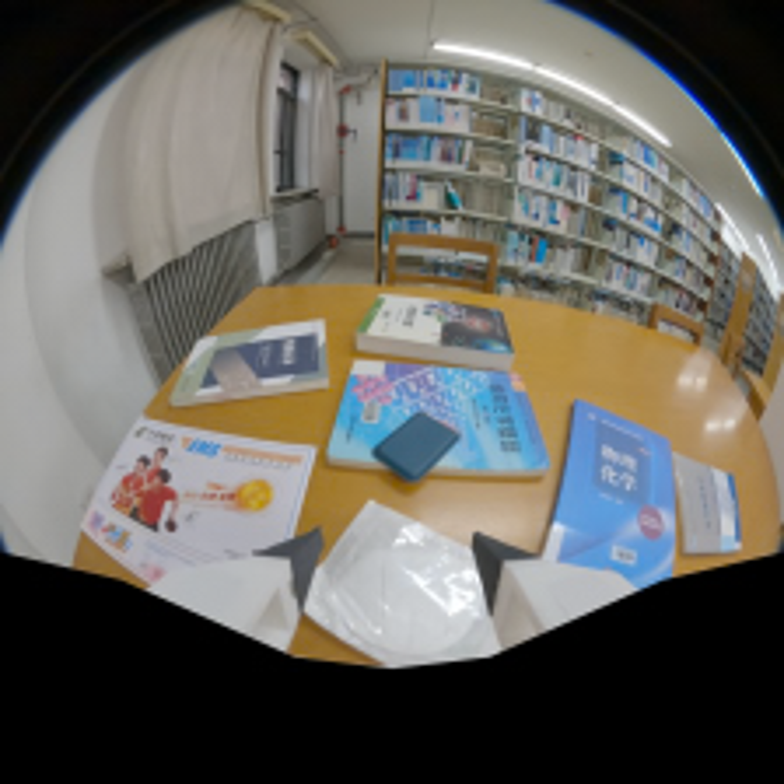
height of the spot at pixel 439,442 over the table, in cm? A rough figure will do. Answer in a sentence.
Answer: Its height is 2 cm.
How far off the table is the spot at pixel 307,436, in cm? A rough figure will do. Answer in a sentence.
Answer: Its height is 0 cm.
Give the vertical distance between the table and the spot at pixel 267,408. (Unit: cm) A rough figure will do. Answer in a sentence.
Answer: Its height is 0 cm.
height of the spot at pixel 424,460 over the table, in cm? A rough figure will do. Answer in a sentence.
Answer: It's 2 cm up.
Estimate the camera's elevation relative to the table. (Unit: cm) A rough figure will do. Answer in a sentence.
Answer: It's 28 cm up.
